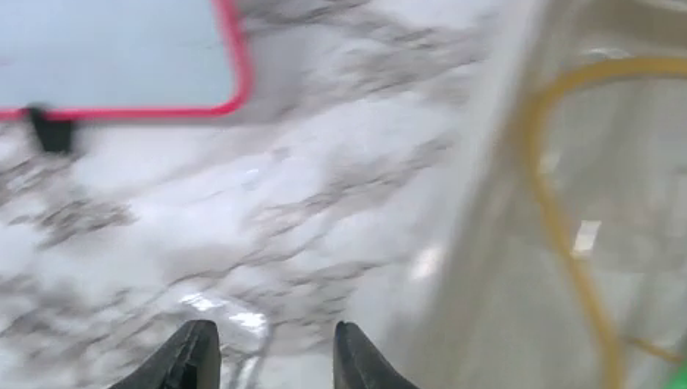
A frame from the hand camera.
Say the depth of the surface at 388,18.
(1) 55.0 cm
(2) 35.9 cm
2

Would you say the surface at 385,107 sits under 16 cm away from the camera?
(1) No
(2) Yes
1

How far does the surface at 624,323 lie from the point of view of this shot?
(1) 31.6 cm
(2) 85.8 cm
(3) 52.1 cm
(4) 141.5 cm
1

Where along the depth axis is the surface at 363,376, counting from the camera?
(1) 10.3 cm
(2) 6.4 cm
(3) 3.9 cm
1

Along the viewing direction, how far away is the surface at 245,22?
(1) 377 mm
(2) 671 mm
1

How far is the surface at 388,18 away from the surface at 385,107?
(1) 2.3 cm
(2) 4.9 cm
2

